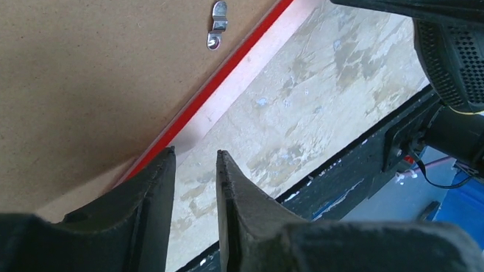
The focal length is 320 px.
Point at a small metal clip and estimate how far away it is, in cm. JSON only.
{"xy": [219, 10], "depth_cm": 14.3}
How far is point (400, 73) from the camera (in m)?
0.32
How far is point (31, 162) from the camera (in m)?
0.12
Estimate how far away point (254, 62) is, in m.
0.16
